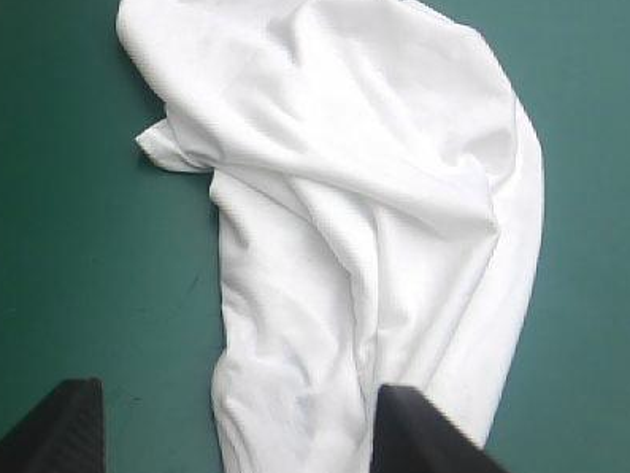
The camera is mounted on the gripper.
If we only count the gripper's forward direction, how far is the T-shirt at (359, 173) from the fingertips?
36.4 centimeters.

right shift needed to reach the T-shirt? (Y/N)
Y.

